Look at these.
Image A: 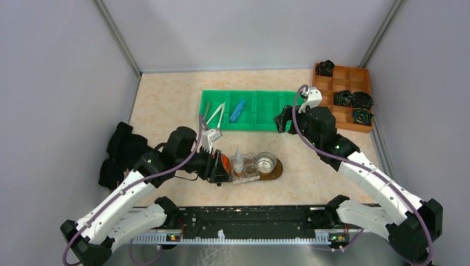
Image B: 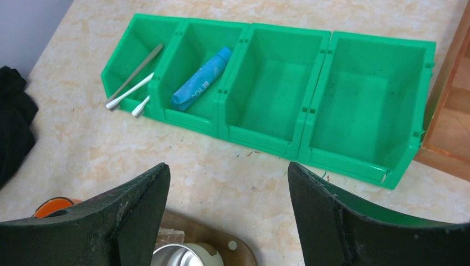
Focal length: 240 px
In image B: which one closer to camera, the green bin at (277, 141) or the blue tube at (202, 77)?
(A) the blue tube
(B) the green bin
B
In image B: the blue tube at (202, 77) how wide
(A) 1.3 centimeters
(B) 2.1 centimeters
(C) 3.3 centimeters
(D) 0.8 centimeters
C
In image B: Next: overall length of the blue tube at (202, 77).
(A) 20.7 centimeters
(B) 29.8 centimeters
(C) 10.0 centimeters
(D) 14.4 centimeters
D
